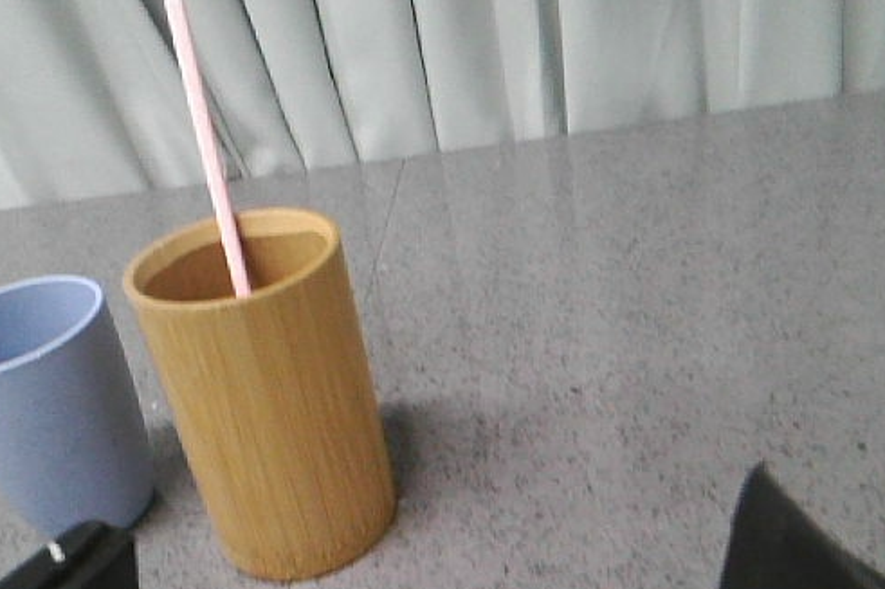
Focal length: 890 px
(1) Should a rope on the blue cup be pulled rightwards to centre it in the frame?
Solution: yes
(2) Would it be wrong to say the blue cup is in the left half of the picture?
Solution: no
